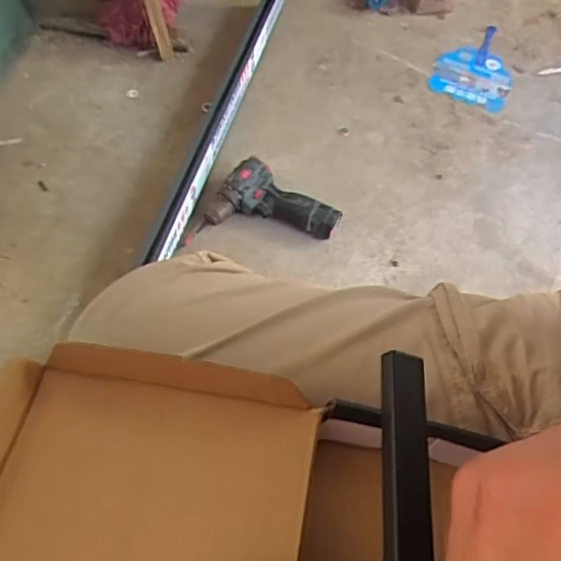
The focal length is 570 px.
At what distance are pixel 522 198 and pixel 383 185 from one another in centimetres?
26.5

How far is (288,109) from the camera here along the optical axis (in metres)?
1.196

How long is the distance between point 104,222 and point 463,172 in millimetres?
684

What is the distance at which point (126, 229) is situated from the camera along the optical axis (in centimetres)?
100.7

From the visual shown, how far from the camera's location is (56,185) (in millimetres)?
1045

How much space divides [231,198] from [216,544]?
2.564 ft

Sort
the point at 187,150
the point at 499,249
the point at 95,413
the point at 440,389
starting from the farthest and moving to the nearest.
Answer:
the point at 187,150 > the point at 499,249 > the point at 440,389 > the point at 95,413

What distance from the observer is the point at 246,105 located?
1215mm

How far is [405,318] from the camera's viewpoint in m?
0.349

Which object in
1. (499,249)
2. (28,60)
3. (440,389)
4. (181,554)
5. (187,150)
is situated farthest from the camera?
(28,60)

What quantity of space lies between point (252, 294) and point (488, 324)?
0.471 feet

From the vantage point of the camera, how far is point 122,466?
27.1 centimetres

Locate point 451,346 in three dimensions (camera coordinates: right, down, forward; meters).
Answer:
(0.101, 0.039, 0.340)

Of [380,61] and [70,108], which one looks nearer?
[70,108]

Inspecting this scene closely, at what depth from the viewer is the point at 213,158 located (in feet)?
3.395

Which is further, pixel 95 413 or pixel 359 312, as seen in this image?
pixel 359 312

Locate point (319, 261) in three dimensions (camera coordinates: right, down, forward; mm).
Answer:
(68, -32, 984)

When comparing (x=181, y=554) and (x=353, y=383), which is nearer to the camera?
(x=181, y=554)

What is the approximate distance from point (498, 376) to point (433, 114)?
38.86 inches

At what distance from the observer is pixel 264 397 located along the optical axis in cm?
28.7

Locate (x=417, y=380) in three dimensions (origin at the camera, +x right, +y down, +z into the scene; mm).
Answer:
(63, 46, 266)

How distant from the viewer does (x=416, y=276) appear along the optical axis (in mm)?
975

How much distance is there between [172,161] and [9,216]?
1.001 ft
